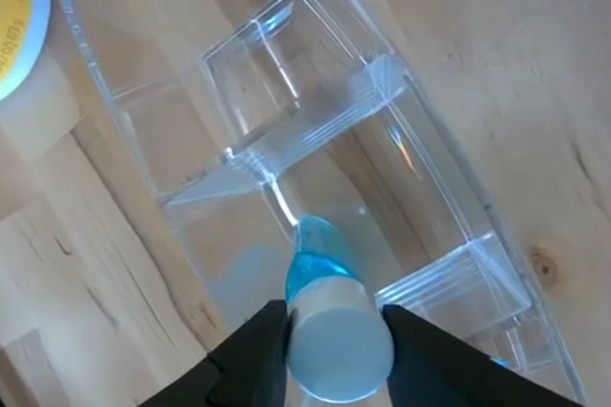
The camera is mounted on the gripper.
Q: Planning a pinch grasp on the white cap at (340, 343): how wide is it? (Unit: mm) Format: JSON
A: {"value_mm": 21}
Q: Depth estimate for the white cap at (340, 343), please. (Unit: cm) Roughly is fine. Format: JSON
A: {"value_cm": 9}
